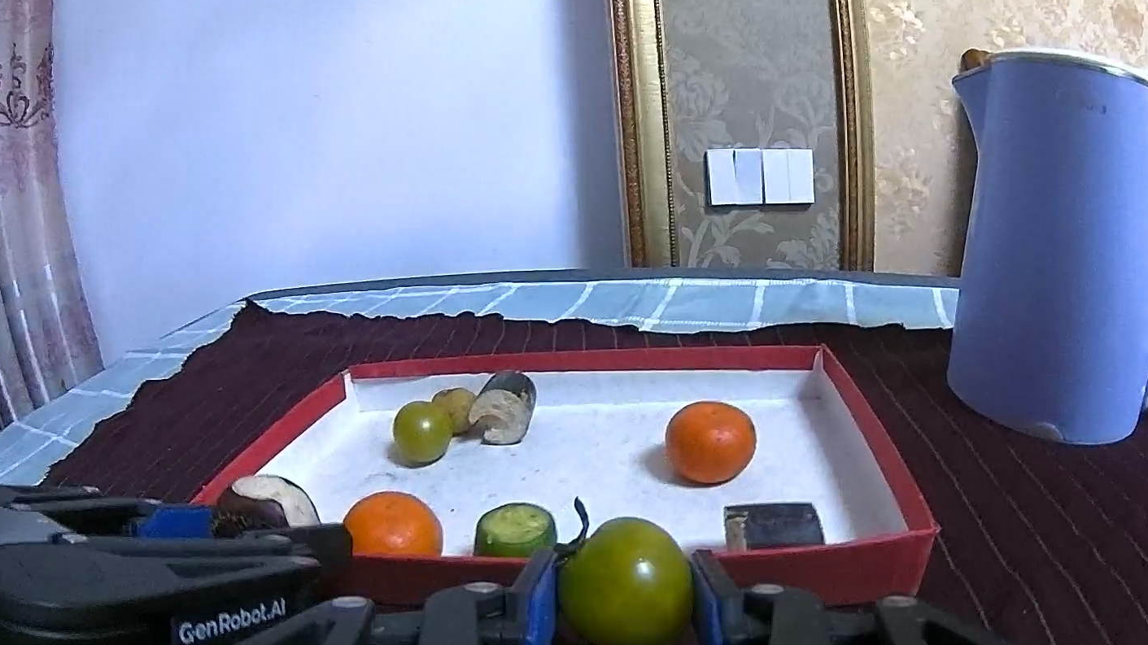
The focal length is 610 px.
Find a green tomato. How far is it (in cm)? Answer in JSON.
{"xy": [626, 586], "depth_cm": 12.1}
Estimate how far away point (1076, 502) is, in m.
0.237
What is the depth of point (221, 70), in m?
0.834
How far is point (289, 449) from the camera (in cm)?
31.2
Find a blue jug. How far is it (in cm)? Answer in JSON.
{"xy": [1065, 317], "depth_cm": 27.2}
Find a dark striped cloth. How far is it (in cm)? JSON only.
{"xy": [1092, 530], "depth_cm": 21.5}
